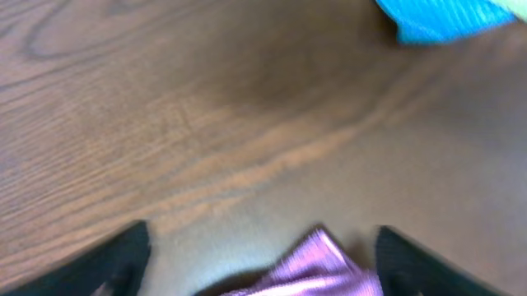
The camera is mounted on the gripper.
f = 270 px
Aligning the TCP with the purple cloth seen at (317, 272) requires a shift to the right.
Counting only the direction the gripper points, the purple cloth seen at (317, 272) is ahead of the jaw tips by 3.6 in.
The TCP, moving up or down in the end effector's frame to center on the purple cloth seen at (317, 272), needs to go 4.8 in down.
